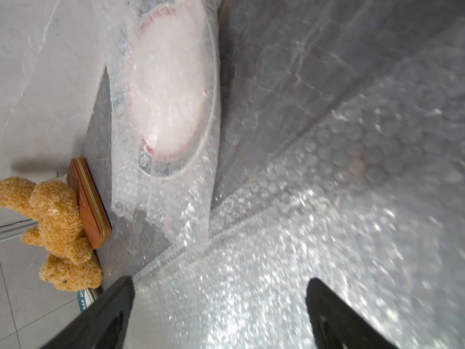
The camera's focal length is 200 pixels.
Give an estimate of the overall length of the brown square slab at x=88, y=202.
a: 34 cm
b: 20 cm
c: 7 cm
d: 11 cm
b: 20 cm
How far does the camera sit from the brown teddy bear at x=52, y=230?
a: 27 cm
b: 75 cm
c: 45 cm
c: 45 cm
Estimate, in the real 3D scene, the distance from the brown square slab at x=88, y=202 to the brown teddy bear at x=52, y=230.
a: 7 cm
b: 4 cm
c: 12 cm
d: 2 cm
c: 12 cm
